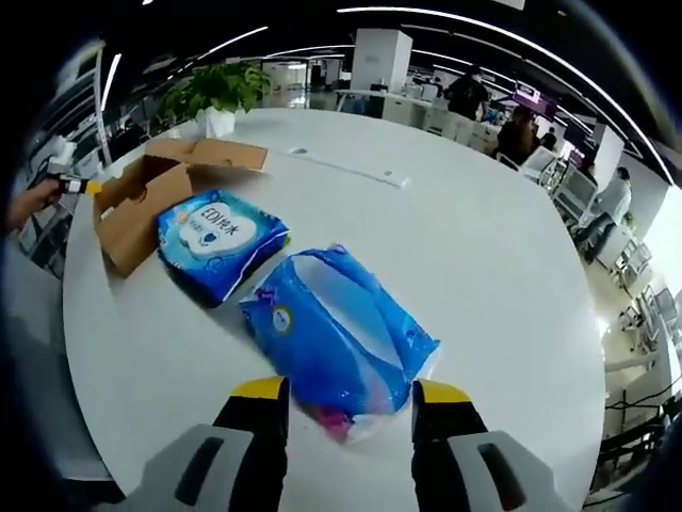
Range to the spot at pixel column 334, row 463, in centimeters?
It's about 11.1 cm away.
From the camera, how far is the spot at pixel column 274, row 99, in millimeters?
Looks like 4082 mm.
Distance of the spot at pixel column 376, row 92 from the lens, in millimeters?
I'd say 2633 mm.
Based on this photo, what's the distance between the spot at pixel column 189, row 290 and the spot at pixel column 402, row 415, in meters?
Just about 0.227 m.
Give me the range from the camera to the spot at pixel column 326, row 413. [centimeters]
It's 12.2 cm away.
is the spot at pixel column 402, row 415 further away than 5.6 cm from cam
yes
